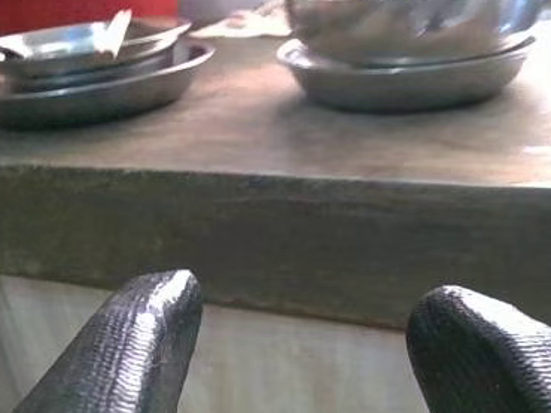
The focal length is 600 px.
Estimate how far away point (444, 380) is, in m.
0.09
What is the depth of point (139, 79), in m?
0.38
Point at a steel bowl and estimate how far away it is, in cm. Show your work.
Pixel: (437, 11)
Endpoints: (292, 27), (539, 3)
Apparent size = √((539 - 292)² + (27 - 3)²) = 248 px
Real size ≈ 13.8 cm
Depth = focal length · real size / apparent size = 600 · 13.8 / 248 = 33.4 cm
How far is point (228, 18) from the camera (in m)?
0.82
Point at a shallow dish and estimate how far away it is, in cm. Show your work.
Pixel: (414, 88)
Endpoints: (295, 77), (516, 74)
Apparent size = √((516 - 295)² + (77 - 74)²) = 221 px
Real size ≈ 12.9 cm
Depth = focal length · real size / apparent size = 600 · 12.9 / 221 = 35.0 cm
